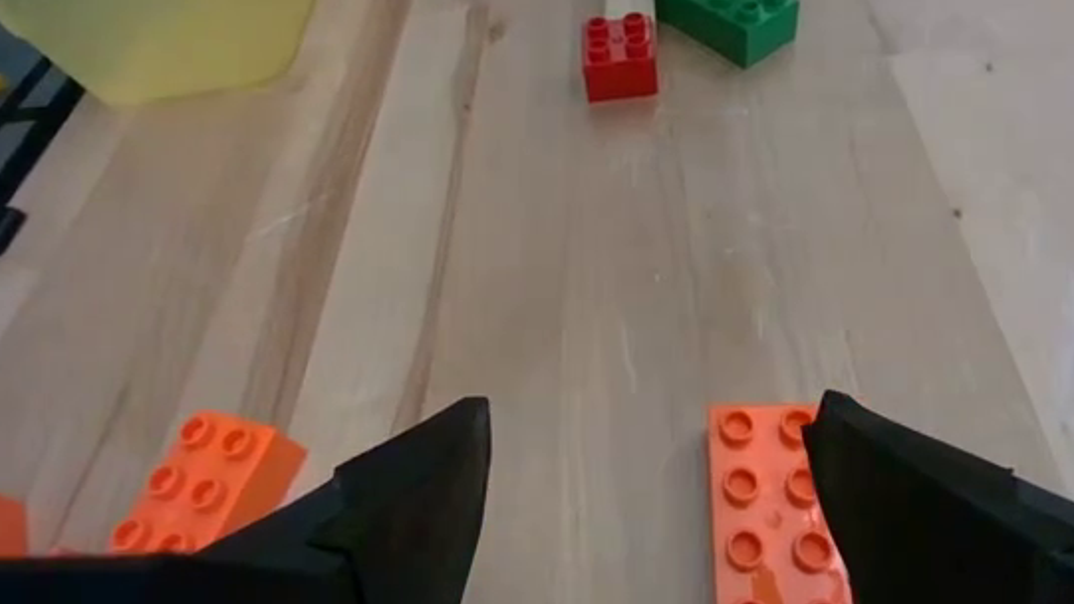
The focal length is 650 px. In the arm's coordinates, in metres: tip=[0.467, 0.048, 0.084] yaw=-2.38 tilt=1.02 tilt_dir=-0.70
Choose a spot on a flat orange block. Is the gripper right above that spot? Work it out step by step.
Flat orange block: pixel (779, 533)
Spot straight below the gripper: (683, 562)
Gap right in the image ~ 0.025 m
Gap up in the image ~ 0.000 m
Image right, in the arm's axes = (cos(yaw), sin(yaw)) = (cos(-2.38), sin(-2.38)) = (-0.724, -0.690)
Image up, in the arm's axes = (-sin(yaw), cos(yaw)) = (0.690, -0.724)
Move = gap right * image right + gap up * image up = 0.025 * (-0.724, -0.690) + 0.000 * (0.690, -0.724) = (-0.018, -0.017) m
Target = tip + move = (0.467, 0.048) + (-0.018, -0.017) = (0.449, 0.031) m
Distance to move = sqrt((-0.018)**2 + (-0.017)**2) = 0.025 m
Lined up (within 0.02 m)? 0.025 >= 0.02, so no
